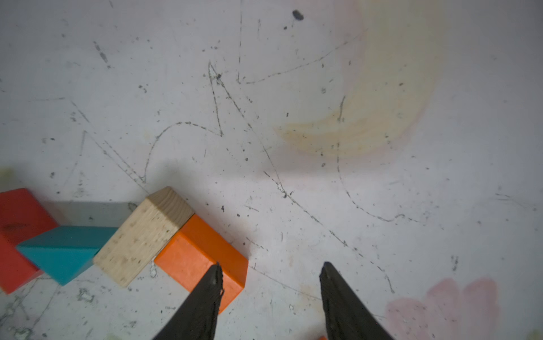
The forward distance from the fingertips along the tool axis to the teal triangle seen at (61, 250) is 3 centimetres.
